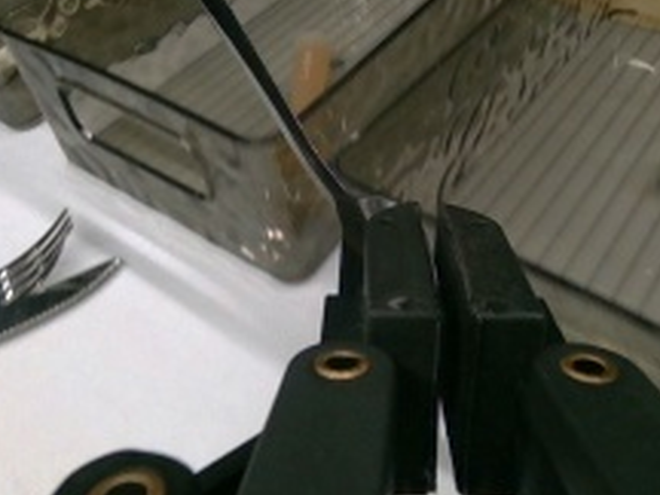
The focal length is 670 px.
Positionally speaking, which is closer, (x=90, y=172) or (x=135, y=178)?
(x=135, y=178)

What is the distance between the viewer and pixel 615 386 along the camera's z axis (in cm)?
6.6

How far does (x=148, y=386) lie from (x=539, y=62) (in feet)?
0.73

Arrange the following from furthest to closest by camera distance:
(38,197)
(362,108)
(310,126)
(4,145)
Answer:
1. (4,145)
2. (38,197)
3. (362,108)
4. (310,126)

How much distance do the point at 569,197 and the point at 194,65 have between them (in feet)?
0.71

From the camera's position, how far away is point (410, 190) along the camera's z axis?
25.2 centimetres

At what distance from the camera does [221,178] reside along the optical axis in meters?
0.24

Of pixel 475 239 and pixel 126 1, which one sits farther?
pixel 126 1

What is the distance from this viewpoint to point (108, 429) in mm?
236

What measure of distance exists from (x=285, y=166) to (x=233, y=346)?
0.07 meters

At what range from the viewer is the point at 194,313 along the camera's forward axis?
0.26 meters

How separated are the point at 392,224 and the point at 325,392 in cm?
3.7

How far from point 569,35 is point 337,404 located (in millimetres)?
314

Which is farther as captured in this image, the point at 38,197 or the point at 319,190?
the point at 38,197

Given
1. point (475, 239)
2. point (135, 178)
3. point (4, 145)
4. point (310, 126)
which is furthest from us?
point (4, 145)

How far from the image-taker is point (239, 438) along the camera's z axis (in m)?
0.23

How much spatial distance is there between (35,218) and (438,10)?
200mm

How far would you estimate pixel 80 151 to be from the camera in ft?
1.00

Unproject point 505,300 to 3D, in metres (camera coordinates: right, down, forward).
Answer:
(0.020, 0.006, 0.076)

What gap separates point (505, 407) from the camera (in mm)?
77

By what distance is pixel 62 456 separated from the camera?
0.759 ft

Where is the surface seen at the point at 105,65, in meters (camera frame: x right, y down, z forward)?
(-0.110, -0.089, 0.326)

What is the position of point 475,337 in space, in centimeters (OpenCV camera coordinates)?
(1.6, 1.0, 7.5)
